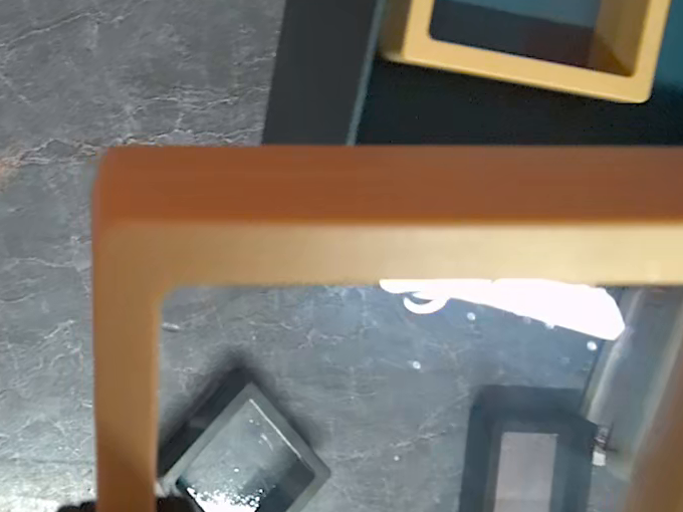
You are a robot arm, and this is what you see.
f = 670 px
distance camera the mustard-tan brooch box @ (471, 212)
That's 7.7 cm.

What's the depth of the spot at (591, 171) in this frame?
9.1 cm from the camera.

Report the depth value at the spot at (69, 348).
It's 33.8 cm away.

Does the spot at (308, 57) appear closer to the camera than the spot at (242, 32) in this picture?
yes

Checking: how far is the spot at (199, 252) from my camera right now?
6.7 cm.

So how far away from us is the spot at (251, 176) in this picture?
It's 7.8 cm away.

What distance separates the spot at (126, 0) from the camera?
Somewhere near 32.3 cm.

